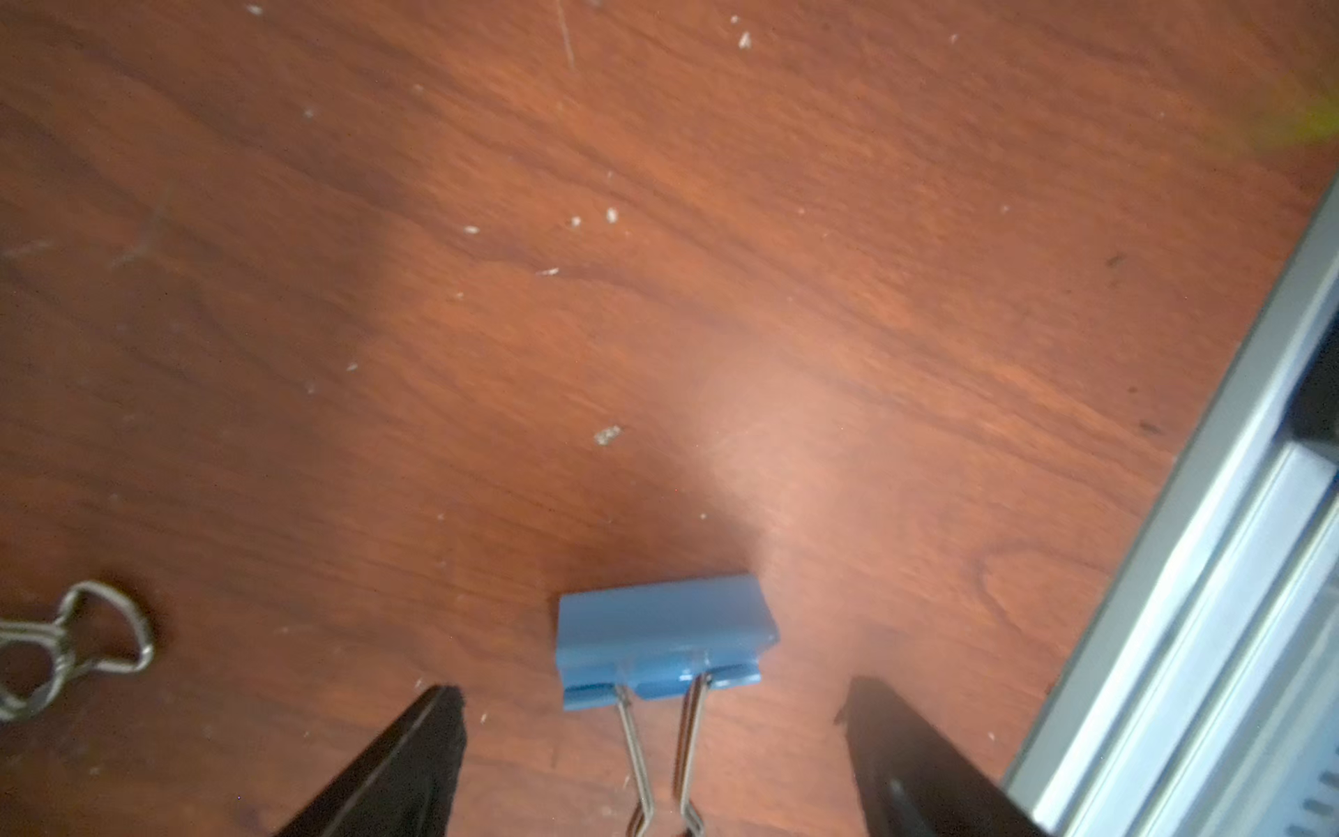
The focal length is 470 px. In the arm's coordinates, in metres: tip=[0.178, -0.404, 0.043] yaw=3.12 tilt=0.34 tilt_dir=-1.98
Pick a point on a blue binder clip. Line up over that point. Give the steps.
Blue binder clip: pixel (663, 630)
Going straight down, the gripper lands at: (651, 642)
Offset right in the picture ≈ 0.004 m
Offset up in the picture ≈ 0.001 m
Picture right, in the arm's axes = (cos(yaw), sin(yaw)) = (cos(3.12), sin(3.12)) = (-1.000, 0.022)
Picture up, in the arm's axes = (-sin(yaw), cos(yaw)) = (-0.022, -1.000)
Move = offset right * picture right + offset up * picture up = 0.004 * (-1.000, 0.022) + 0.001 * (-0.022, -1.000) = (-0.004, -0.001) m
New position = tip + move = (0.178, -0.404) + (-0.004, -0.001) = (0.174, -0.405) m
Distance to move = sqrt((-0.004)^2 + (-0.001)^2) = 0.004 m
Lined up to begin with (within 0.02 m)? 0.004 < 0.02, so yes
